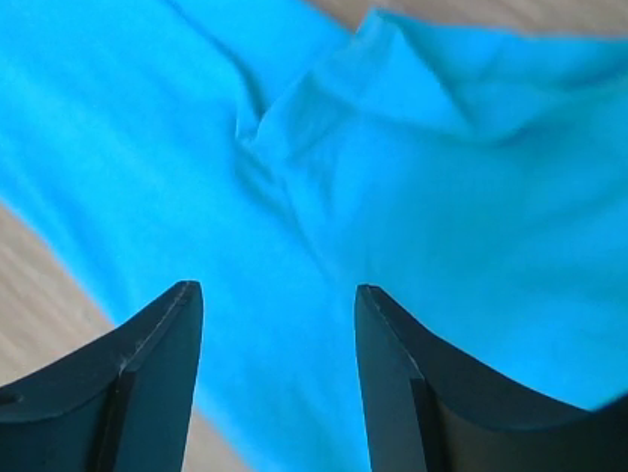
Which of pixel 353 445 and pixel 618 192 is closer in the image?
pixel 618 192

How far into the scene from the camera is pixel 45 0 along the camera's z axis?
0.283 m

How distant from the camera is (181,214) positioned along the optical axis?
0.264m

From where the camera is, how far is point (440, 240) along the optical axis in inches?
9.46

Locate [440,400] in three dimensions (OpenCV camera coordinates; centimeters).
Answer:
(1.6, 2.1, 7.6)

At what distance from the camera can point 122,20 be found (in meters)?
0.272

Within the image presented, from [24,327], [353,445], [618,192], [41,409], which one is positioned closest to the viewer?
[41,409]

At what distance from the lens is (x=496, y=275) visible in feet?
0.775

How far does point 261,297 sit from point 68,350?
0.377 feet

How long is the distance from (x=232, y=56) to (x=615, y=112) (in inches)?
6.19

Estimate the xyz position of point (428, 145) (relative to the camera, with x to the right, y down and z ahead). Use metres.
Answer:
(0.046, -0.036, 0.238)

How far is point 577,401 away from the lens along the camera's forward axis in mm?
229

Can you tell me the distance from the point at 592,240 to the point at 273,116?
133 mm

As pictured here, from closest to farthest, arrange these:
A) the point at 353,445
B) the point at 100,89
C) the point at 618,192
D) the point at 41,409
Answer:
the point at 41,409
the point at 618,192
the point at 353,445
the point at 100,89

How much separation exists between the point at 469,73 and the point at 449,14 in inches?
1.04

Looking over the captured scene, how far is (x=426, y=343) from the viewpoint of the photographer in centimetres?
10.4

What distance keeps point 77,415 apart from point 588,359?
0.210 meters

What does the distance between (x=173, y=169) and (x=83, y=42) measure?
0.080 metres

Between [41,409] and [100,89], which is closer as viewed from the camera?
[41,409]

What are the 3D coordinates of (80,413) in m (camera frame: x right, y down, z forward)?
(-0.027, 0.020, 0.066)

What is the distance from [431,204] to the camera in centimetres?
24.0

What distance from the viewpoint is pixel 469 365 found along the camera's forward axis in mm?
94

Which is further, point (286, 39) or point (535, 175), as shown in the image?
point (286, 39)
